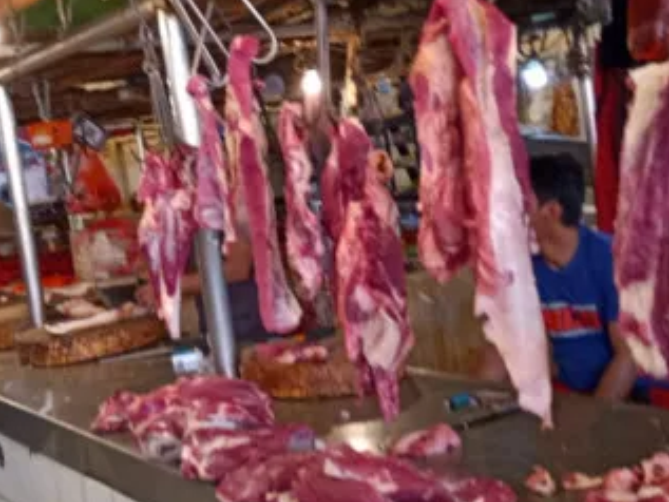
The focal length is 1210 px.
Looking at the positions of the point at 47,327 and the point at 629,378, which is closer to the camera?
the point at 629,378

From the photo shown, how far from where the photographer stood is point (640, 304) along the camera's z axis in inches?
72.8

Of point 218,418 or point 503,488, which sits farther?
point 218,418

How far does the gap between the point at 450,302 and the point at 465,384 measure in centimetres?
266

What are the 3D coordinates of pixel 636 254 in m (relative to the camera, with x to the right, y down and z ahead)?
(0.45, 0.00, 1.85)

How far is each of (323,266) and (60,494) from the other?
46.7 inches

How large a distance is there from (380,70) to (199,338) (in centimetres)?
283

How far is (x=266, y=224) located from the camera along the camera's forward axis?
10.3 feet

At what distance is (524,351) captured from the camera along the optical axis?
224 centimetres

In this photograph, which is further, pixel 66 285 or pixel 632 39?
pixel 66 285

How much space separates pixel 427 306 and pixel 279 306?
9.74ft

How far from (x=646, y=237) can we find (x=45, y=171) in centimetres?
555

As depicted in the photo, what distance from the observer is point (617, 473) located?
231 centimetres

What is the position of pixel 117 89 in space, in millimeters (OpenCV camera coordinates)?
(-1173, -871, 6445)

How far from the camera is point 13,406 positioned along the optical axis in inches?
154

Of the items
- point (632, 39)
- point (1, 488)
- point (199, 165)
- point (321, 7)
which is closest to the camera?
point (632, 39)

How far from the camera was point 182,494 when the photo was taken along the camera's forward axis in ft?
9.17

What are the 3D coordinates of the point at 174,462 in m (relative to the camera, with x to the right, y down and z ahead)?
(-0.39, 0.51, 2.91)

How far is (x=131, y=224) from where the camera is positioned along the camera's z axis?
6976 mm

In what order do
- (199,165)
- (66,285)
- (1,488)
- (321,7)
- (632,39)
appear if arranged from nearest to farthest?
(632,39) < (321,7) < (199,165) < (1,488) < (66,285)

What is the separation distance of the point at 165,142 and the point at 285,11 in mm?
887

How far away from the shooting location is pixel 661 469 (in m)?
2.28

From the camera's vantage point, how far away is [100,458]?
3259mm
